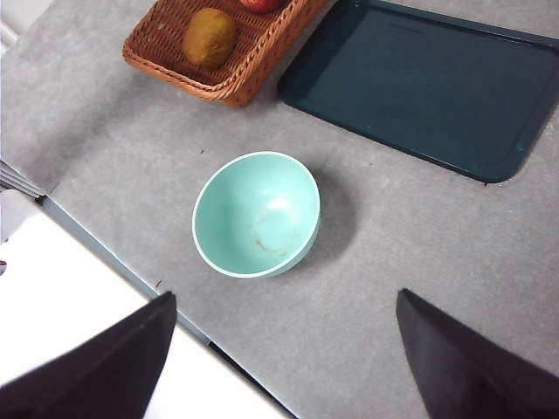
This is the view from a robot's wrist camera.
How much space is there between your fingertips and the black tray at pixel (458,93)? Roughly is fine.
34 cm
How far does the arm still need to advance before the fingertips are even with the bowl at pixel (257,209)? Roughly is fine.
28 cm
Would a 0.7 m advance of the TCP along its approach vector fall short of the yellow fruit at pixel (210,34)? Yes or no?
no
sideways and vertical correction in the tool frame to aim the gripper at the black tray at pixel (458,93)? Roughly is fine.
right: 17 cm / up: 4 cm
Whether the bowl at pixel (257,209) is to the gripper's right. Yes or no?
no
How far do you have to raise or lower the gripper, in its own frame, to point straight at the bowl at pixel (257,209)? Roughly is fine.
down: 8 cm
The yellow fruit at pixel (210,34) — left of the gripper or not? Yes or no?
yes
